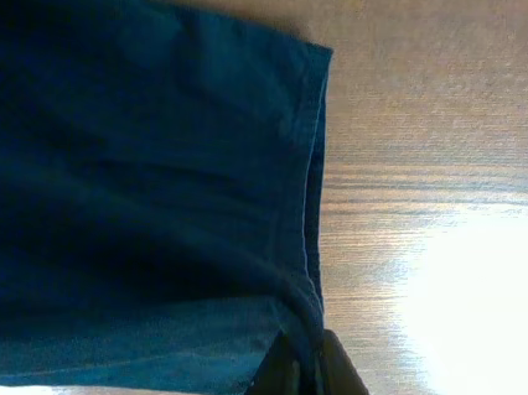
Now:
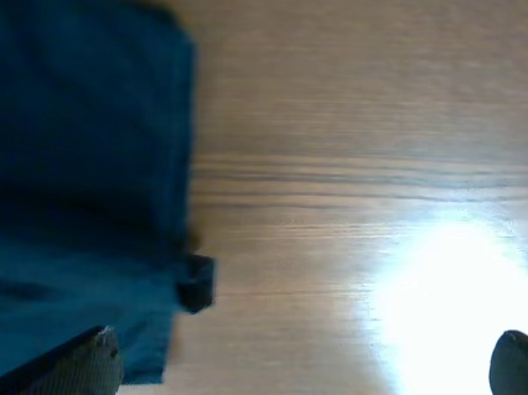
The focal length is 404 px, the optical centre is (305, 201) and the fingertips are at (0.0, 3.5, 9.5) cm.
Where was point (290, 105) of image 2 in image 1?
[388, 119]
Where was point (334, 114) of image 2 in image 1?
[426, 126]
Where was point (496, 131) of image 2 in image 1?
out of view
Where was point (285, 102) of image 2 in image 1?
[383, 116]
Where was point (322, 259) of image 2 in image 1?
[414, 264]
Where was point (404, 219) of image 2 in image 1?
[493, 223]
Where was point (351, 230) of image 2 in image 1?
[442, 235]
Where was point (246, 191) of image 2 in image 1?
[345, 199]
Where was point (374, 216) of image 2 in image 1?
[464, 220]
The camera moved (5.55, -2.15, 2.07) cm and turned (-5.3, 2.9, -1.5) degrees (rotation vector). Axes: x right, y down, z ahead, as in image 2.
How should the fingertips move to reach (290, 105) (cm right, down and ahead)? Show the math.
Match in image 1: (388, 119)
Lens distortion: small
Corrected for the turn = (388, 119) rotated by (5.3, -2.9, 1.5) degrees = (371, 82)
Disparity in x = 371 − 290 = 81 px
Pixels from centre = 371 − 305 = 66 px
Depth = (focal length × move right − pixels from centre × move ahead) / disparity = (404 × 5.55 − 66 × 2.07) / 81 = (2242.2 − 136.62) / 81 = 2105.58 / 81 = 26.0 cm
Right of the camera = (x − centre x) × depth / focal length = (290 − 305) × 26.0 / 404 = -1.0 cm
Down from the camera = (y − centre y) × depth / focal length = (105 − 201) × 26.0 / 404 = -6.2 cm
From the fingertips = (right, down, depth) − fingertips = (-1.0, -6.2, 26.0) − (0.0, 3.5, 9.5) = (-1.0, -9.7, 16.5) cm
Would the fingertips close on that exact spot? no
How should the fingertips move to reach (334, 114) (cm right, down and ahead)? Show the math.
Match in image 1: (426, 126)
Lens distortion: small
Corrected for the turn = (426, 126) rotated by (5.3, -2.9, 1.5) degrees = (409, 91)
Disparity in x = 409 − 334 = 75 px
Pixels from centre = 409 − 305 = 104 px
Depth = (focal length × move right − pixels from centre × move ahead) / disparity = (404 × 5.55 − 104 × 2.07) / 75 = (2242.2 − 215.28) / 75 = 2026.92 / 75 = 27.0 cm
Right of the camera = (x − centre x) × depth / focal length = (334 − 305) × 27.0 / 404 = 1.9 cm
Down from the camera = (y − centre y) × depth / focal length = (114 − 201) × 27.0 / 404 = -5.8 cm
From the fingertips = (right, down, depth) − fingertips = (1.9, -5.8, 27.0) − (0.0, 3.5, 9.5) = (1.9, -9.3, 17.5) cm
Would the fingertips close on that exact spot? no
